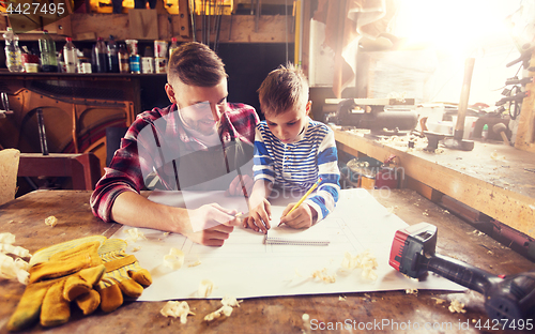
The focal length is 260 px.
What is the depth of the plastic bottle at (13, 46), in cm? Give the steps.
Endpoints: (9, 26), (15, 72)
Real span ≈ 40.8 cm
Span in the image = √((15 − 9)² + (72 − 26)²) = 46 px
Distance from the camera = focal length × real span / span in the image = 260 × 40.8 / 46 = 230.6 cm
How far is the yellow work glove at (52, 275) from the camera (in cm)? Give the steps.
Endpoints: (8, 329), (106, 238)
Real span ≈ 23.1 cm
Span in the image = √((106 − 8)² + (329 − 238)²) = 134 px
Distance from the camera = focal length × real span / span in the image = 260 × 23.1 / 134 = 44.8 cm
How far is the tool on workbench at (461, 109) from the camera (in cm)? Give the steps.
Endpoints: (467, 58), (466, 150)
Real span ≈ 37.9 cm
Span in the image = √((467 − 466)² + (150 − 58)²) = 92 px
Distance from the camera = focal length × real span / span in the image = 260 × 37.9 / 92 = 107.1 cm
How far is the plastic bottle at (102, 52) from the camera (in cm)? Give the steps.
Endpoints: (100, 37), (102, 72)
Real span ≈ 31.5 cm
Span in the image = √((102 − 100)² + (72 − 37)²) = 35 px
Distance from the camera = focal length × real span / span in the image = 260 × 31.5 / 35 = 234.0 cm
